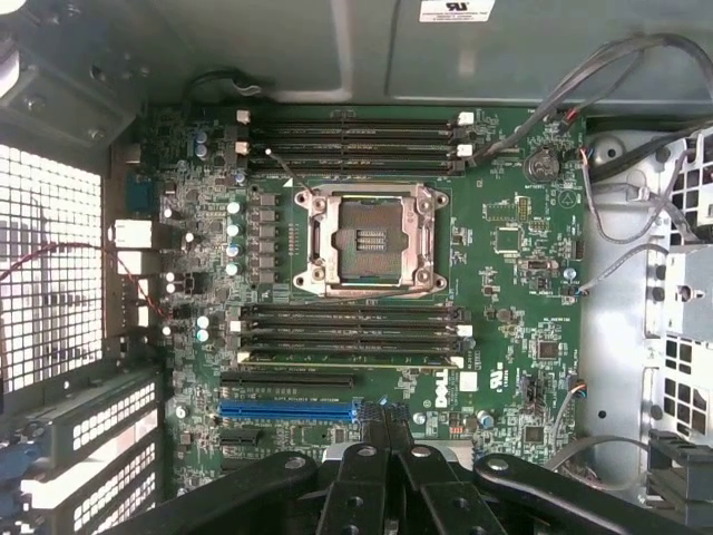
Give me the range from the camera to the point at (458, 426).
30.1 cm
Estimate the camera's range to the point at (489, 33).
20.8 cm
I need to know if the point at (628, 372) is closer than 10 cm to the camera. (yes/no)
no
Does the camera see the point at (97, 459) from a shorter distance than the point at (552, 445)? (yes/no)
yes
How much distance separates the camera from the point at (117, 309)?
28.1 cm
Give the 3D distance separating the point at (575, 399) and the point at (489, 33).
23.8 cm
